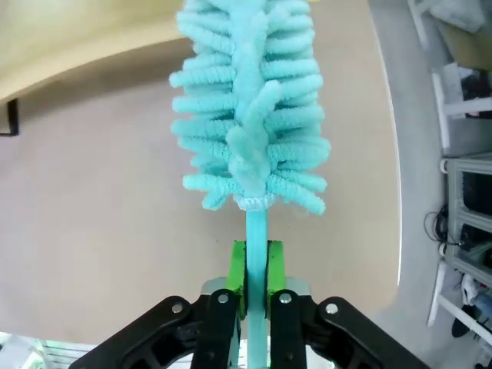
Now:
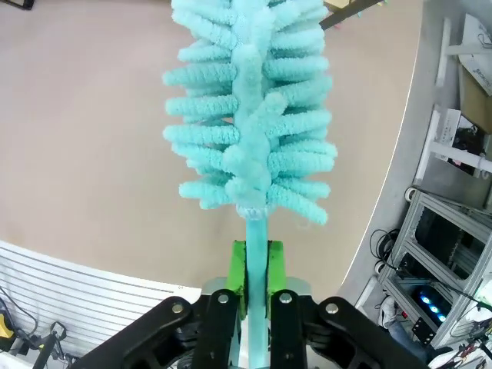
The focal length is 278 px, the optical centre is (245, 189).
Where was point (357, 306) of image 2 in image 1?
[434, 294]
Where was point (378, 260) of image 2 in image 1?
[439, 242]
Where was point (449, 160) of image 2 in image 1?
[466, 115]
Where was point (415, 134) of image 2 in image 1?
[424, 105]
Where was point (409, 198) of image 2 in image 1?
[445, 170]
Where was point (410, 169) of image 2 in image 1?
[434, 142]
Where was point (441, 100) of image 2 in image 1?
[434, 60]
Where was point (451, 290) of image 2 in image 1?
out of view
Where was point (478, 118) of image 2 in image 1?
[474, 60]
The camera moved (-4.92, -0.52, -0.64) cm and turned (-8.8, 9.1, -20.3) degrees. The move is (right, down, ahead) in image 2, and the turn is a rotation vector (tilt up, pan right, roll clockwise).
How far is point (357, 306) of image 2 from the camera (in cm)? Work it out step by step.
In image 1: (434, 294)
Lens distortion: too large to triangulate
Depth by eye ≈ 163.1 cm
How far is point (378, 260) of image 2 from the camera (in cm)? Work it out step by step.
In image 1: (439, 242)
Lens distortion: too large to triangulate
Depth by eye ≈ 155.3 cm
